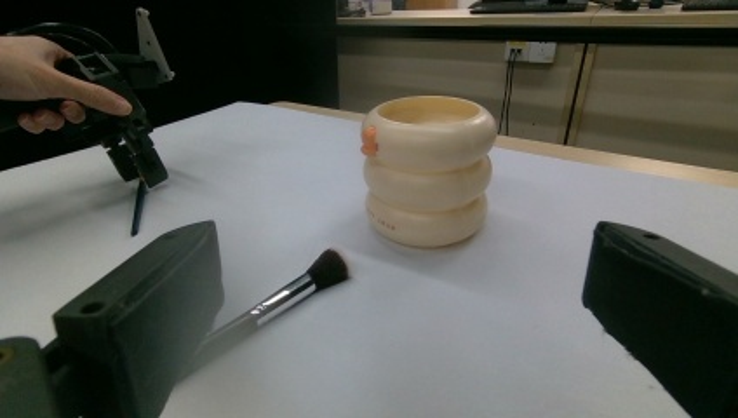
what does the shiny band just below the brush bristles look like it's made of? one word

Metal

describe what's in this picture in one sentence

A white tabletop with a cream ringed container and a makeup brush between dark gripper jaws, while a hand at the left holds another black gripper device over a thin dark stick.

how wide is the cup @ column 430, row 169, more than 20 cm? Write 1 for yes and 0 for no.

0

